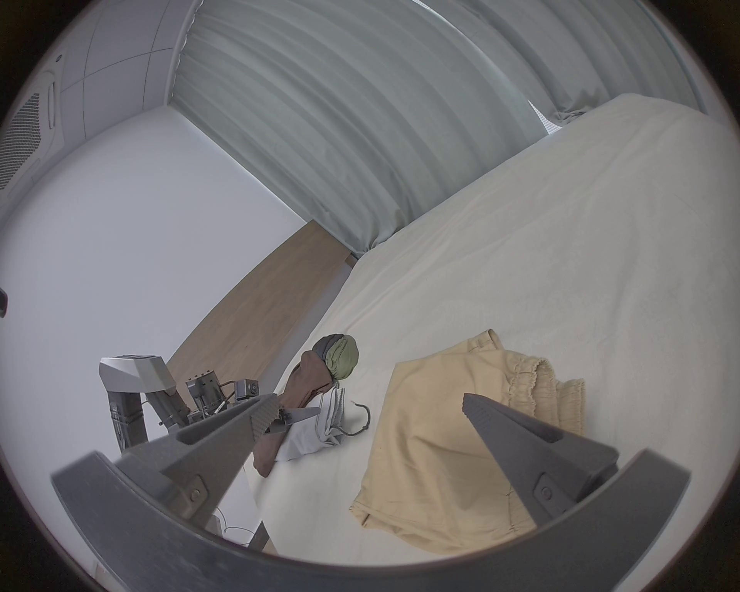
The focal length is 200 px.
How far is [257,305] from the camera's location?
99.5 centimetres

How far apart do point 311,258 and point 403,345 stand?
105.7 cm

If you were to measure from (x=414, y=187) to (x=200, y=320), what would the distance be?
1.350 metres

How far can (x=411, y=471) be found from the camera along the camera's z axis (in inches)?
7.16

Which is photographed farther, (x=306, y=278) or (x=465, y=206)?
(x=306, y=278)

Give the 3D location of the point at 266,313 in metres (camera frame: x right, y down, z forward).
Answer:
(-0.551, 0.091, 1.008)

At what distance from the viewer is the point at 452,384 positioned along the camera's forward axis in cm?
24.9

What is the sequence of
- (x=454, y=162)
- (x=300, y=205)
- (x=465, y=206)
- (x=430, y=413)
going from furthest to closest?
(x=300, y=205) > (x=454, y=162) > (x=465, y=206) > (x=430, y=413)

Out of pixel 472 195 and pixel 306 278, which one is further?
pixel 306 278

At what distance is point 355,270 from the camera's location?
133.4 cm

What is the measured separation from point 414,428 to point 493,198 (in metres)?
0.715

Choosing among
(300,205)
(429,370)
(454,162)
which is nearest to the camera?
(429,370)

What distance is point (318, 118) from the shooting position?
890 millimetres

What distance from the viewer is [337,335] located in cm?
67.6

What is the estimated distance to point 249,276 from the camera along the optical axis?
3.369 feet

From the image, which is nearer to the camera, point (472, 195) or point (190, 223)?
point (472, 195)

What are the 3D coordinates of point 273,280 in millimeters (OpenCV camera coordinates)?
(-560, -98, 1099)

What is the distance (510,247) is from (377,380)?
401 mm

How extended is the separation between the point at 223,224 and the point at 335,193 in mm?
761

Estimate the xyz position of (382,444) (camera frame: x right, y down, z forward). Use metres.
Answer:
(0.018, 0.205, 0.239)

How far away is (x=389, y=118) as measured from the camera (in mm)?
805

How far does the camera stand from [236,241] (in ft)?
3.520

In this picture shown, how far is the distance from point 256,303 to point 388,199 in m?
0.968
